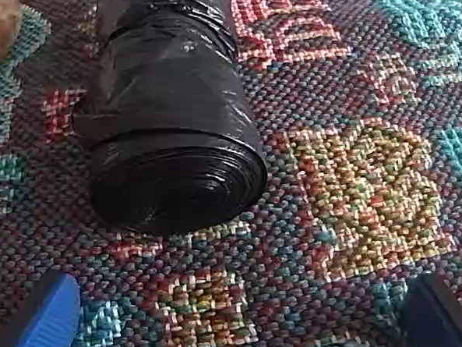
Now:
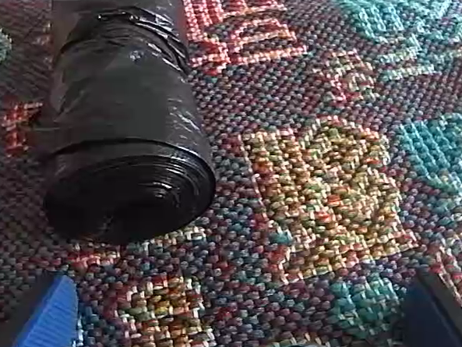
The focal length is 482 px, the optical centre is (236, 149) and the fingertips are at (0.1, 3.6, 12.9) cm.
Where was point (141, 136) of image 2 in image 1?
[194, 127]
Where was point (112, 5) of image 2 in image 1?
out of view
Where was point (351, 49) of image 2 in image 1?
[394, 53]
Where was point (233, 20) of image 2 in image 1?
[277, 17]
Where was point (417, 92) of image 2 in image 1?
[458, 99]
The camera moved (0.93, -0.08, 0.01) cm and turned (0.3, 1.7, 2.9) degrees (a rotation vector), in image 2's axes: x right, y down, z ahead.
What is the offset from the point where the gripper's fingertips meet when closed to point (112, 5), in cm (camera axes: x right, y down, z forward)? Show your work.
Match in image 1: out of view, so can't triangulate
Estimated depth ≈ 13.7 cm
Right of the camera ≈ -3.7 cm
Down from the camera ≈ -4.3 cm
Offset = (right, down, depth) − fingertips = (-3.7, -4.3, 13.7) − (0.1, 3.6, 12.9) = (-3.8, -7.9, 0.8) cm
Between the fingers? no
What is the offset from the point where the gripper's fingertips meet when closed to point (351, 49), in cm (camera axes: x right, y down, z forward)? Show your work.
Match in image 1: (394, 53)
Lens distortion: too large to triangulate
Estimated depth ≈ 17.7 cm
Right of the camera ≈ 4.4 cm
Down from the camera ≈ -3.8 cm
Offset = (right, down, depth) − fingertips = (4.4, -3.8, 17.7) − (0.1, 3.6, 12.9) = (4.3, -7.4, 4.8) cm
Between the fingers? no
